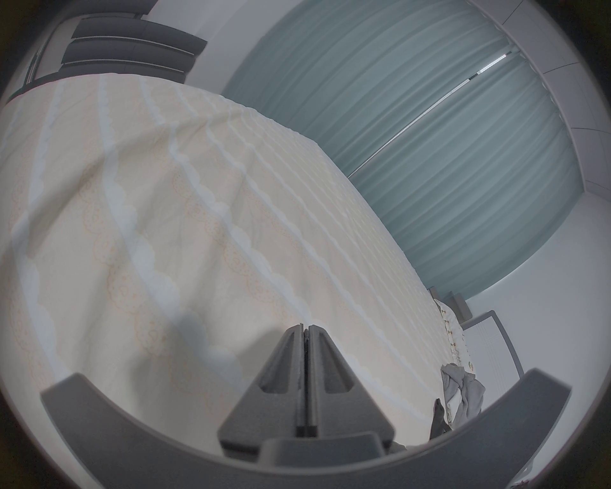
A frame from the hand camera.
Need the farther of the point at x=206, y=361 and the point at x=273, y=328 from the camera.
the point at x=273, y=328

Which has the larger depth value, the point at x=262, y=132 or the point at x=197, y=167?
the point at x=262, y=132

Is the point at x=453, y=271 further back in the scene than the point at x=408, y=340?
yes

